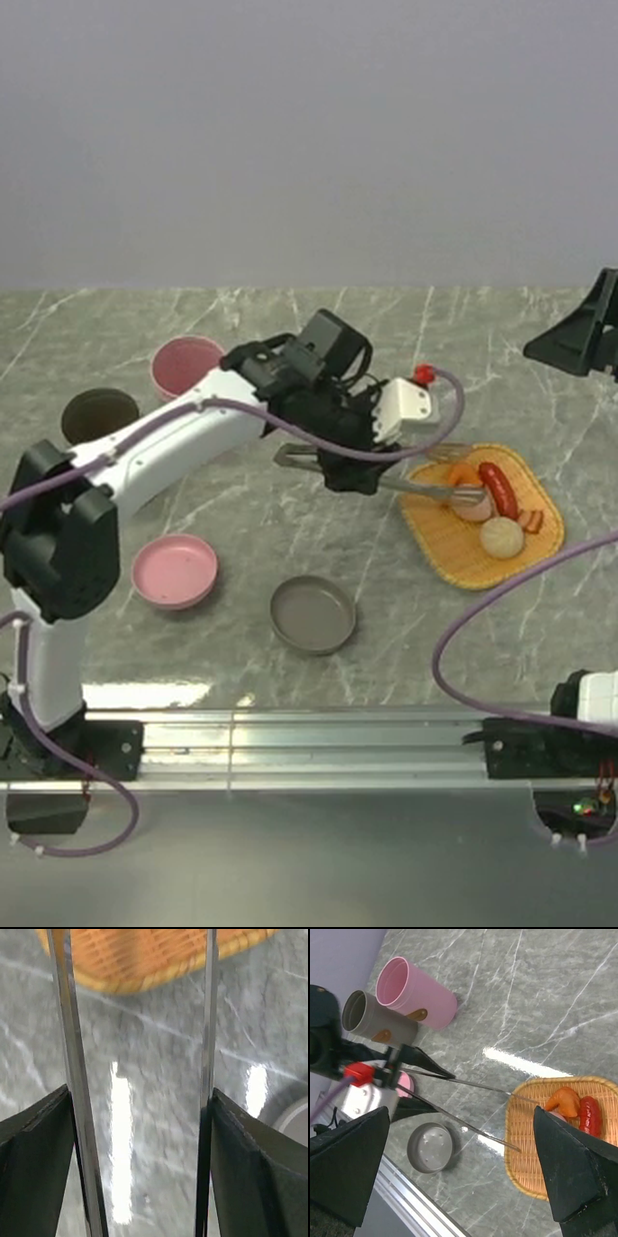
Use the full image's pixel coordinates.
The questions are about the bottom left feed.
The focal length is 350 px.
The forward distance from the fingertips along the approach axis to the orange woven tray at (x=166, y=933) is 150 millimeters.
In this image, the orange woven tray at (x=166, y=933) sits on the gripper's right.
